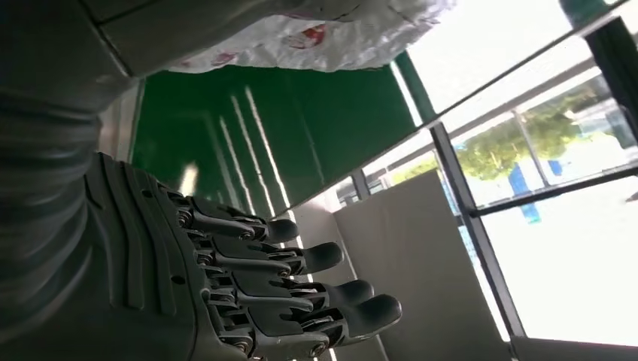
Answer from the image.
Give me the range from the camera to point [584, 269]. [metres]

From the viewpoint of this photo, point [584, 269] is 2.15 meters away.

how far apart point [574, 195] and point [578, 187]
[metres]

The distance from point [574, 195] to point [578, 187] is 0.06 meters.

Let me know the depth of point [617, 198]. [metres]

The distance from the camera to point [617, 198] is 1.98 meters.

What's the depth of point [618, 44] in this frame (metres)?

Seen from the camera, point [618, 44] lies at a depth of 1.91 meters.

